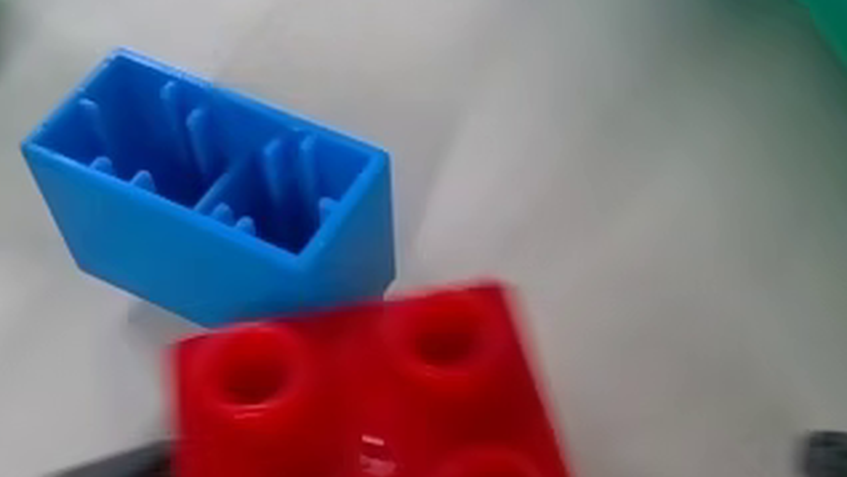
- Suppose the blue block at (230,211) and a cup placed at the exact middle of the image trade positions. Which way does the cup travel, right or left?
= left
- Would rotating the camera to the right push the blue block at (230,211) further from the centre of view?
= yes
